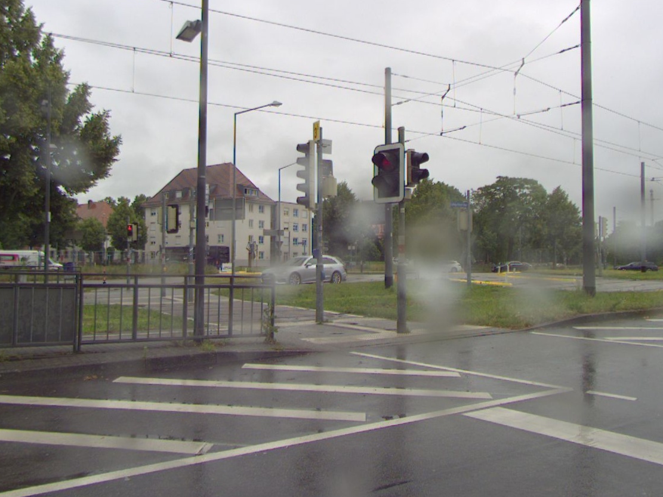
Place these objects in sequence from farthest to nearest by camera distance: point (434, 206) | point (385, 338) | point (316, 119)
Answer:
1. point (434, 206)
2. point (316, 119)
3. point (385, 338)

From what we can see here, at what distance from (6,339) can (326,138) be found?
8.05 meters

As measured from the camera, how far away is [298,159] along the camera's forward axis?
486 inches

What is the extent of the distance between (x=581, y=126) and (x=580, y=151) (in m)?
0.69

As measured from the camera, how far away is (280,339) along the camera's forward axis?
859 cm

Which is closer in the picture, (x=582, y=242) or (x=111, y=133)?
(x=582, y=242)

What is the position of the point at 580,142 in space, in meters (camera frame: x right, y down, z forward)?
(7.18, -2.94, 17.64)

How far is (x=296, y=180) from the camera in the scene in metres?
12.3

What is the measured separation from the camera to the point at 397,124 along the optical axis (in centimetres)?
1047

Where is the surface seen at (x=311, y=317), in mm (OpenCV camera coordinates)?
(-450, 1386, 12426)

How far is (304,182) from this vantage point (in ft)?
40.6

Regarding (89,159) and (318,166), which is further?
(89,159)

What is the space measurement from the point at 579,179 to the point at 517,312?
7.75 metres

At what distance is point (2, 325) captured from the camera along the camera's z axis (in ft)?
21.6

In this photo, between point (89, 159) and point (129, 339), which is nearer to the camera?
point (129, 339)

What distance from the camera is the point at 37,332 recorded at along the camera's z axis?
6822mm

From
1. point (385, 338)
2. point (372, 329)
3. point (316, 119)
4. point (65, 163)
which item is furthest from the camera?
point (65, 163)

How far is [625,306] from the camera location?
42.9 feet

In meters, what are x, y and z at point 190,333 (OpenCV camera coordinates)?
(-1.95, 1.13, 7.96)

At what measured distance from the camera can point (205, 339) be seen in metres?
7.87

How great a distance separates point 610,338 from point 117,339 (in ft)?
24.3

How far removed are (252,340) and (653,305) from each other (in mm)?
9909

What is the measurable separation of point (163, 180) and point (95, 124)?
13.8 meters
